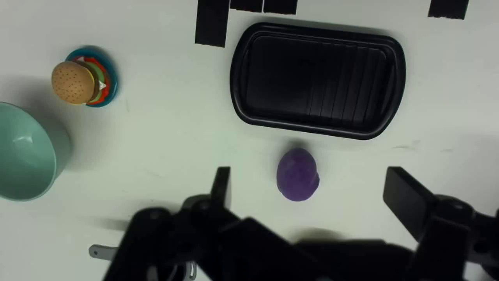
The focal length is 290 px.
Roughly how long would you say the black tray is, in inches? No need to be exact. 10
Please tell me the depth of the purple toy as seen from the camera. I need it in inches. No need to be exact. 18
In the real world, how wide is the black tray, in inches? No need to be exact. 6
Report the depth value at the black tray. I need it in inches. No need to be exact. 17
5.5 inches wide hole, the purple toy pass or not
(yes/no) yes
